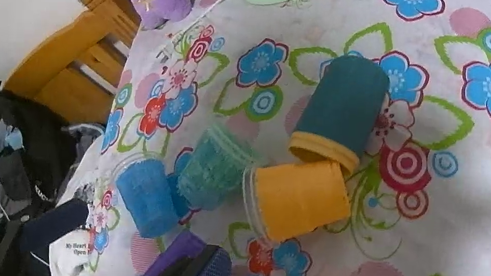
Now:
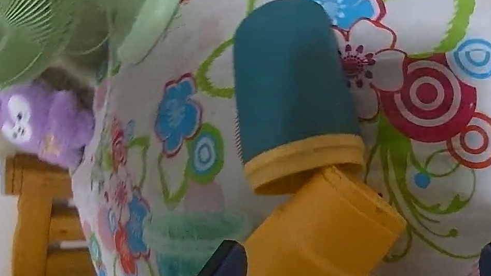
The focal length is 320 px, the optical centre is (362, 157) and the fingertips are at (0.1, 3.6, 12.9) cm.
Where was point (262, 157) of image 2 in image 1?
[309, 135]
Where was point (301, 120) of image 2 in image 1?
[338, 131]
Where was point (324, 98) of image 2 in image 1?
[356, 129]
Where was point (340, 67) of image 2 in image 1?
[375, 118]
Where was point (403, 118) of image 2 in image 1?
[386, 166]
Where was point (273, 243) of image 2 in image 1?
[286, 176]
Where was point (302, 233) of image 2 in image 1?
[303, 185]
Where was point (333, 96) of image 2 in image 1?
[361, 131]
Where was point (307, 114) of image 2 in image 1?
[342, 130]
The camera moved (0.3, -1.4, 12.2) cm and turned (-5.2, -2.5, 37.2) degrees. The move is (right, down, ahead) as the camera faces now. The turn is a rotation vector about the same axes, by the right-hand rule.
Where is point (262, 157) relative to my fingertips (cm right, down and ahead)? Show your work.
Match in image 1: (309, 135)
Lens distortion: small
Corrected for the turn = (309, 135) rotated by (5.2, 2.5, -37.2) degrees = (310, 140)
Shift in x = 310 − 262 = 48 px
Pixels from centre = 310 − 362 = -52 px
Depth = (focal length × move right − pixels from centre × move ahead) / shift = (320 × 0.3 − (-52) × 12.2) / 48 = (96 − (-634.4)) / 48 = 730.4 / 48 = 15.2 cm
Right of the camera ≈ -4.9 cm
Down from the camera ≈ 0.0 cm
From the fingertips = (right, down, depth) − fingertips = (-4.9, 0.0, 15.2) − (0.1, 3.6, 12.9) = (-5.0, -3.6, 2.3) cm
If I closed now, would that point be between the fingertips? no
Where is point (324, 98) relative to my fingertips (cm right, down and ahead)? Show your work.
Match in image 1: (356, 129)
Lens distortion: small
Corrected for the turn = (356, 129) rotated by (5.2, 2.5, -37.2) degrees = (344, 107)
Shift in x = 344 − 324 = 20 px
Pixels from centre = 344 − 362 = -18 px
Depth = (focal length × move right − pixels from centre × move ahead) / shift = (320 × 0.3 − (-18) × 12.2) / 20 = (96 − (-219.6)) / 20 = 315.6 / 20 = 15.8 cm
Right of the camera = (x − centre x) × depth / focal length = (324 − 362) × 15.8 / 320 = -1.9 cm
Down from the camera = (y − centre y) × depth / focal length = (98 − 157) × 15.8 / 320 = -2.9 cm
From the fingertips = (right, down, depth) − fingertips = (-1.9, -2.9, 15.8) − (0.1, 3.6, 12.9) = (-2.0, -6.5, 2.9) cm
If I closed now, would that point be between the fingertips? no
